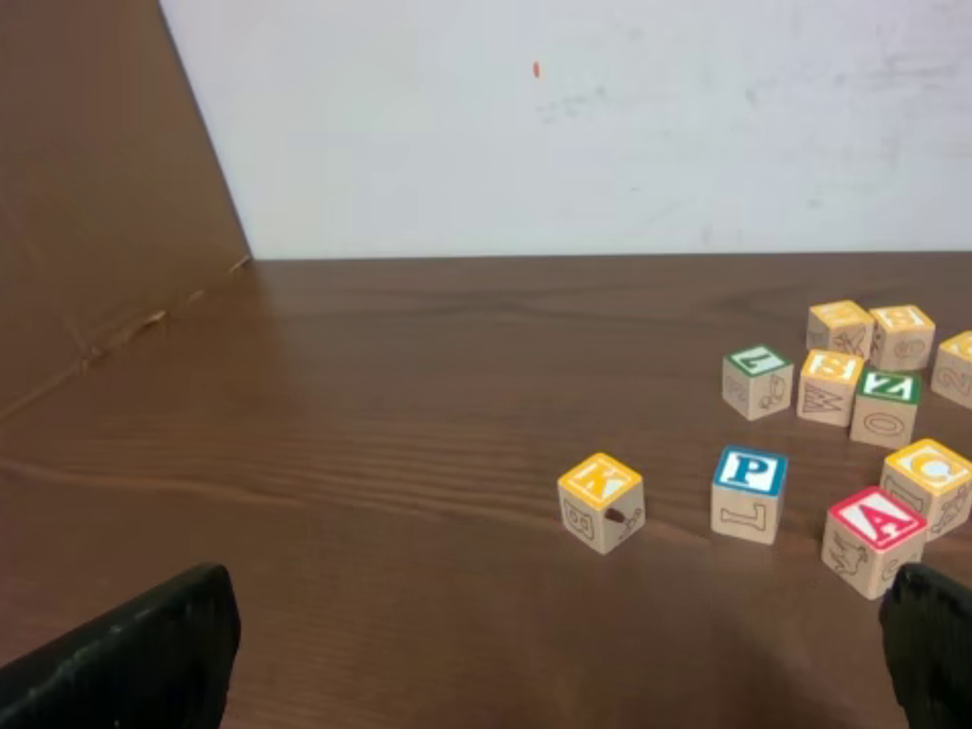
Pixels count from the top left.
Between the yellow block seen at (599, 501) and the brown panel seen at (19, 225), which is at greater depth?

brown panel

